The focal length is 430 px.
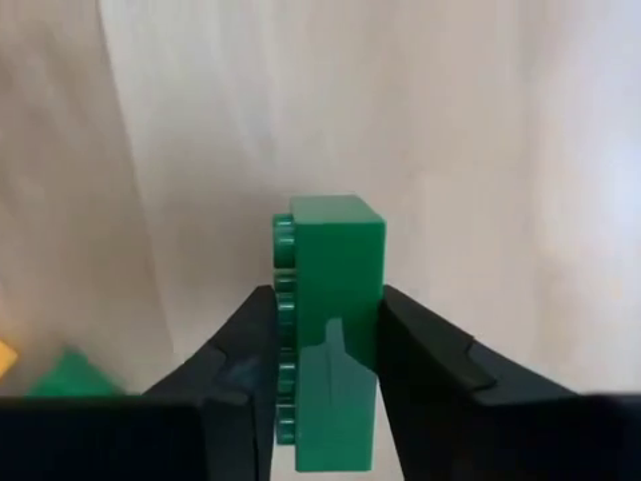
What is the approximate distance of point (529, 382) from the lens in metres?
0.064

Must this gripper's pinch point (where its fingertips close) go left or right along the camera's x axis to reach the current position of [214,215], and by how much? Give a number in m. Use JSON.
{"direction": "left", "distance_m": 0.036}

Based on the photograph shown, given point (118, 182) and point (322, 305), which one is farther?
point (118, 182)

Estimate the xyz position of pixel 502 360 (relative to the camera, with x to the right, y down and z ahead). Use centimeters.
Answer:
(2.8, 1.9, 7.1)

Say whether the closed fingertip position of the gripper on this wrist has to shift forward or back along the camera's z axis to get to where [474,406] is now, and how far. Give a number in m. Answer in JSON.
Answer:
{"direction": "back", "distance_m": 0.051}

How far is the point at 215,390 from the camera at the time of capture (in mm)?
58

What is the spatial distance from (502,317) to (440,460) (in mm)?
118

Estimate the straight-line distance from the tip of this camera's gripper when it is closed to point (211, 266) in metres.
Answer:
0.051

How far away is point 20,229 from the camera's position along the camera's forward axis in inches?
4.98

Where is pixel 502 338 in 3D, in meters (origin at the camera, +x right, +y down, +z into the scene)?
(0.071, 0.039, 0.177)

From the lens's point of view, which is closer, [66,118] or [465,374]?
[465,374]

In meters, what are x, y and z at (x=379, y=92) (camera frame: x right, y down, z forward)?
(0.020, -0.051, 0.151)

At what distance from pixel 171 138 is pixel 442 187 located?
0.316ft

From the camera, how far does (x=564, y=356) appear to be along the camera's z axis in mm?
186

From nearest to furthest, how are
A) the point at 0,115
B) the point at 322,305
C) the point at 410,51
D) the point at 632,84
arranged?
the point at 322,305
the point at 0,115
the point at 410,51
the point at 632,84

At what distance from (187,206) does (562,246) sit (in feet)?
0.474

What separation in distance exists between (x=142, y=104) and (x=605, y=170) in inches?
6.85

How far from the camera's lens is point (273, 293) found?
9.8 cm

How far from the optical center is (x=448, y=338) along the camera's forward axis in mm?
77

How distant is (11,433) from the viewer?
3.3 cm

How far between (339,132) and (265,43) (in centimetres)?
3.8

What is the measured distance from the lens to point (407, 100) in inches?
6.06

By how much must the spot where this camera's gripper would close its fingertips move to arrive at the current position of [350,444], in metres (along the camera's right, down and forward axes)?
(0.007, 0.029, -0.007)

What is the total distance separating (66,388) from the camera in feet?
0.394

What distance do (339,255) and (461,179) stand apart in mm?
90

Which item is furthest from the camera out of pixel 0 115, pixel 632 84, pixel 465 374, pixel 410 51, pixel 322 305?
pixel 632 84
